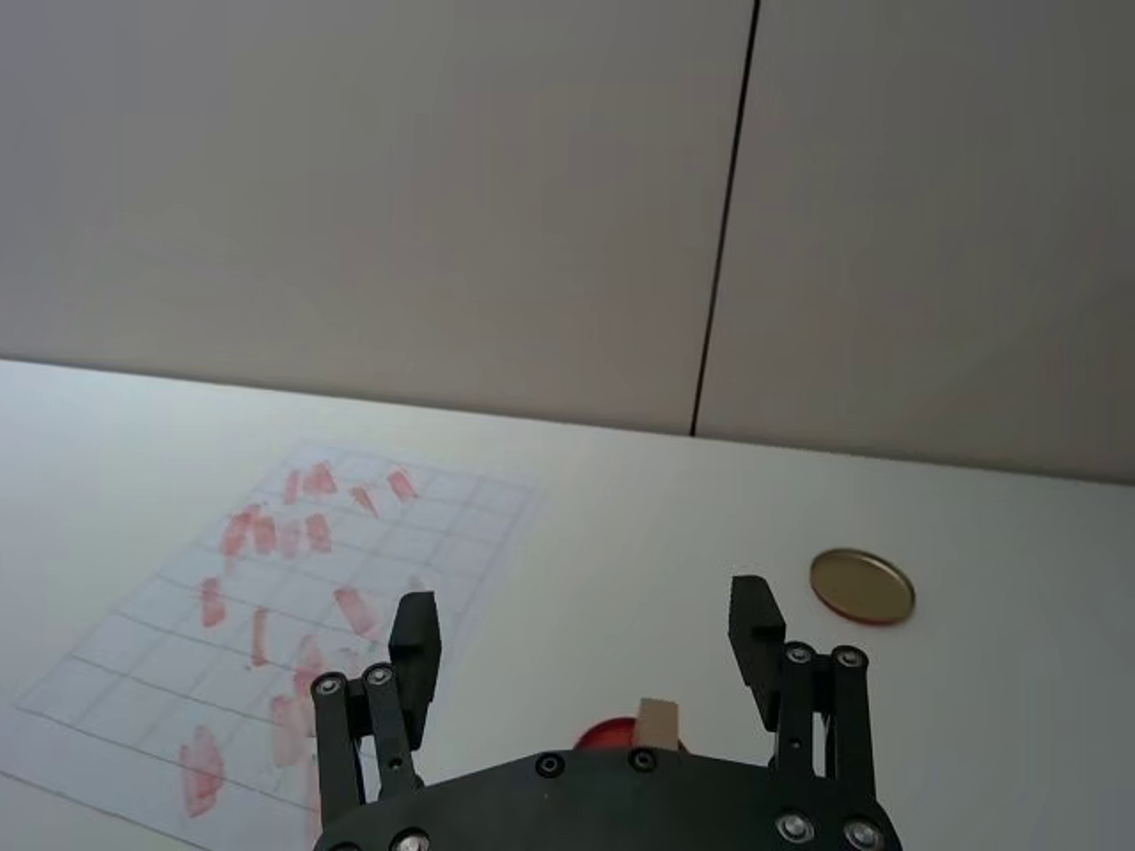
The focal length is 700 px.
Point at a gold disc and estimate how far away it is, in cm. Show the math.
Position in the image: (861, 585)
Opposite edges: (810, 569), (913, 604)
Size in pixels = sqrt((913 - 810)^2 + (604 - 569)^2) = 109 px
Physical size: about 6.9 cm
Distance from the camera = focal length * physical size / size in pixels = 700 * 6.9 / 109 = 44.3 cm
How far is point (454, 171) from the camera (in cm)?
53.7
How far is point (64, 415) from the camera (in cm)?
57.4
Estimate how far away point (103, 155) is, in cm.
56.1
